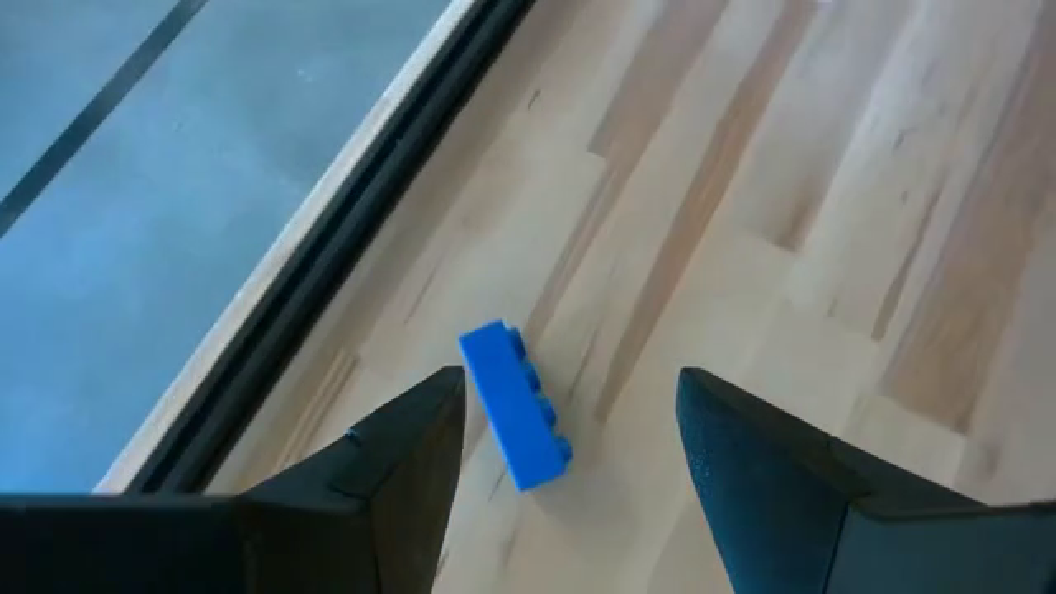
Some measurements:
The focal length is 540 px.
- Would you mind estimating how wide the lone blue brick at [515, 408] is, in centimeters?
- 2.2 centimeters
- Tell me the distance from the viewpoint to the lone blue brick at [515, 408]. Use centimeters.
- 20.6 centimeters
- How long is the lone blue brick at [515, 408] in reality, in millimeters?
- 64 millimeters
